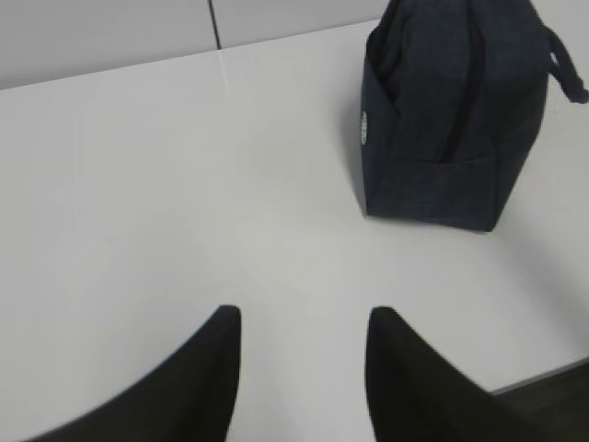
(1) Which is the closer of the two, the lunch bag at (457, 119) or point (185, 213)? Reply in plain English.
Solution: In the comparison between the lunch bag at (457, 119) and point (185, 213), the closer to the camera is the lunch bag at (457, 119).
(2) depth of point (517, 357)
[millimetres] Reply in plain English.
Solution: Along the camera's viewing axis, point (517, 357) is 374 mm out.
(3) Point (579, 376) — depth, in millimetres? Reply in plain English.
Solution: Relative to the camera, point (579, 376) sits at a depth of 374 mm.
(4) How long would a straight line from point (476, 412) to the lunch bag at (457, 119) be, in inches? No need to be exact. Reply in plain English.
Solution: Measured point to point, point (476, 412) and the lunch bag at (457, 119) are 13 in apart.
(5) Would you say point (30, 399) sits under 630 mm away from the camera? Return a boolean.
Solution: True
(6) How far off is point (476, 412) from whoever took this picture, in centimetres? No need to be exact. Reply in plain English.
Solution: In this image, the depth of point (476, 412) is roughly 7 cm.
